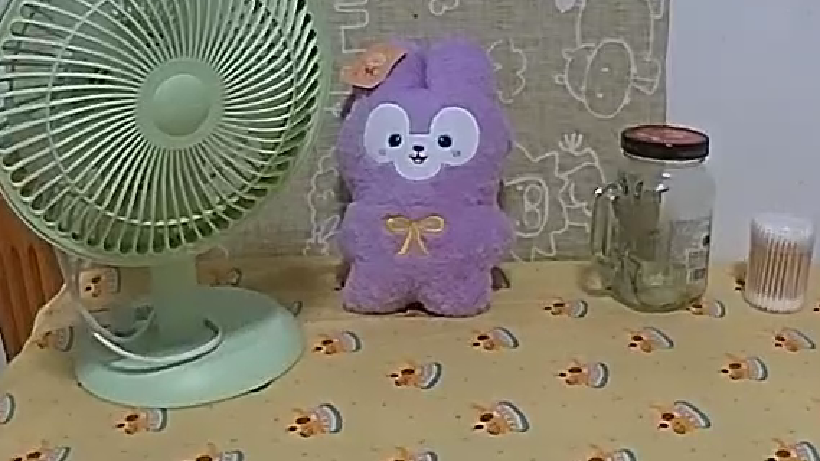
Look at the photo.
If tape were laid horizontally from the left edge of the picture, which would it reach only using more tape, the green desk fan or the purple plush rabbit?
The purple plush rabbit.
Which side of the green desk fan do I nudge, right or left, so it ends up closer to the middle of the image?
Left.
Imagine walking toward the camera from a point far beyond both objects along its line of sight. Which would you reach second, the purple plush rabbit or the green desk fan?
The green desk fan.
